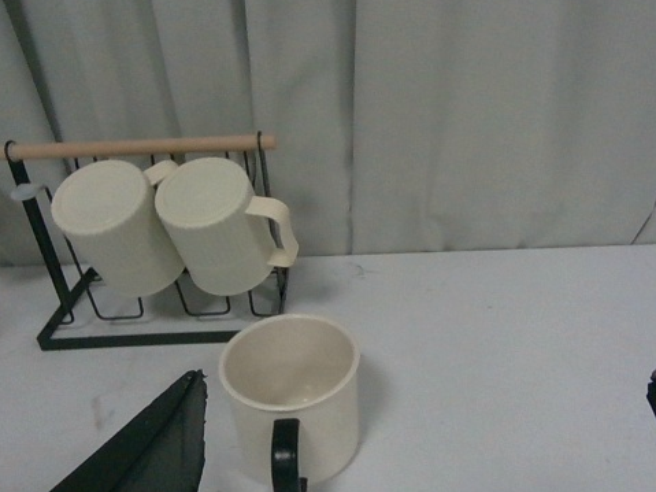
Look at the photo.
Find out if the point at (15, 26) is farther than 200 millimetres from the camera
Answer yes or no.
yes
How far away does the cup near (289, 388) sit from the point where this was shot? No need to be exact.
roughly 441 millimetres
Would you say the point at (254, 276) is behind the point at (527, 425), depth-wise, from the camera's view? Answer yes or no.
yes
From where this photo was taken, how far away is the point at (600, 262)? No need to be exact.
roughly 598 millimetres
